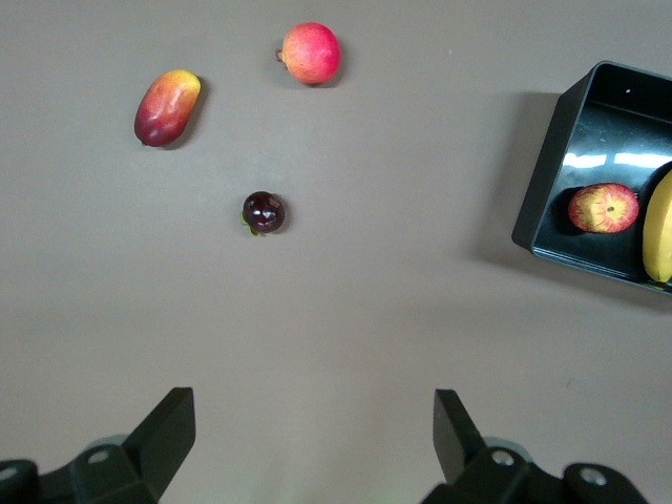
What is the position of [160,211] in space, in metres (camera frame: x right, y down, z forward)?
(-0.281, -0.070, 0.636)

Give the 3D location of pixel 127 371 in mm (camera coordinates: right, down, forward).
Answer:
(-354, 192, 675)

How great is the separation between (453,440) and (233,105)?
23.28 inches

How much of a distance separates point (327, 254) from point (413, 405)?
27.9 centimetres

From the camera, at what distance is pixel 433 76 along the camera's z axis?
0.583 meters

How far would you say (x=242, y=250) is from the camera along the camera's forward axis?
635mm

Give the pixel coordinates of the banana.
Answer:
(659, 228)

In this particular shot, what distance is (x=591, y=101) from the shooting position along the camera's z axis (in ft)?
1.881

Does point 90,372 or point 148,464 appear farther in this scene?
point 90,372

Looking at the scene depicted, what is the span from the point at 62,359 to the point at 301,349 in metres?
0.409

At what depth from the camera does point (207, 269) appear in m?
0.643

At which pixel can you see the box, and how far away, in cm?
(544, 205), 51.4 cm

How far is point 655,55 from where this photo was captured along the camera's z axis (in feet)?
1.844

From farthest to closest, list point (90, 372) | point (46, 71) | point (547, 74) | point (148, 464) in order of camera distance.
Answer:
point (90, 372), point (46, 71), point (547, 74), point (148, 464)

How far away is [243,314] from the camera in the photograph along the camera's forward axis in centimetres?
64.8

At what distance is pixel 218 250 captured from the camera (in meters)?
0.637

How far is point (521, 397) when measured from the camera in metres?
0.636

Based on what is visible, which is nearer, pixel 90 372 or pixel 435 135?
pixel 435 135

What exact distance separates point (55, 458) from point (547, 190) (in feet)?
2.949
